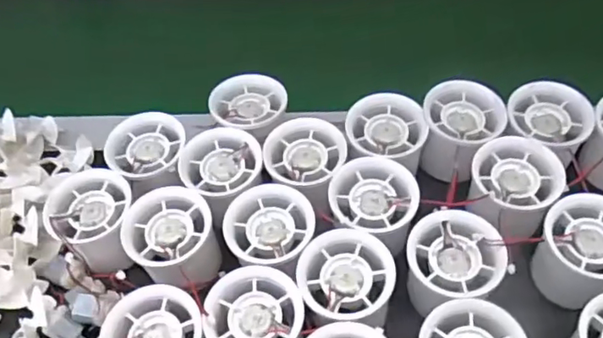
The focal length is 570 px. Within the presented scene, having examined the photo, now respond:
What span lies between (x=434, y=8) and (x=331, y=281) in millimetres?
593

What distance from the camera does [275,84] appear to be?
42.8 centimetres

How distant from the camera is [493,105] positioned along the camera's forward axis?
0.40m

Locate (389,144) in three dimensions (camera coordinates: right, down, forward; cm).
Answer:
(6.0, -1.7, 39.3)

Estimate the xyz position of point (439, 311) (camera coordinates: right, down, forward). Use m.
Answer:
(0.077, 0.079, 0.319)

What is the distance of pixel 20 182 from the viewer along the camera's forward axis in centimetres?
42.3

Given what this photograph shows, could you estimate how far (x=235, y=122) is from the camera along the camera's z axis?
41.6 cm

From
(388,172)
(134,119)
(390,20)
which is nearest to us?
(388,172)

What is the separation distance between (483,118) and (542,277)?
113mm

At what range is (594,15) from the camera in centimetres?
73.0

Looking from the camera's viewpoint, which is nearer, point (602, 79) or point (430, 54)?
point (602, 79)

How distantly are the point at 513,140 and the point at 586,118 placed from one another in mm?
56

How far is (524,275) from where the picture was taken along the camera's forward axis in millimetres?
383

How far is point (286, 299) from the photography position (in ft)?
1.09

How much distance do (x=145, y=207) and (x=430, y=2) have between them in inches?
23.19

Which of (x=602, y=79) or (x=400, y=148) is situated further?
(x=602, y=79)

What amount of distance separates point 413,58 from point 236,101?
19.39 inches

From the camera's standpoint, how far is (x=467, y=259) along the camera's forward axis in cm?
34.4

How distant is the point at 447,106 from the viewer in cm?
40.7

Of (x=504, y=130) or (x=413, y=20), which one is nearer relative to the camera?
(x=504, y=130)

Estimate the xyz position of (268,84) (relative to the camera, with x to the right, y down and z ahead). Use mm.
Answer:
(-25, -63, 429)

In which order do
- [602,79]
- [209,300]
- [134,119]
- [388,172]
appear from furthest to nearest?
[602,79]
[134,119]
[388,172]
[209,300]

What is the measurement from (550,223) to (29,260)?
34.0 cm
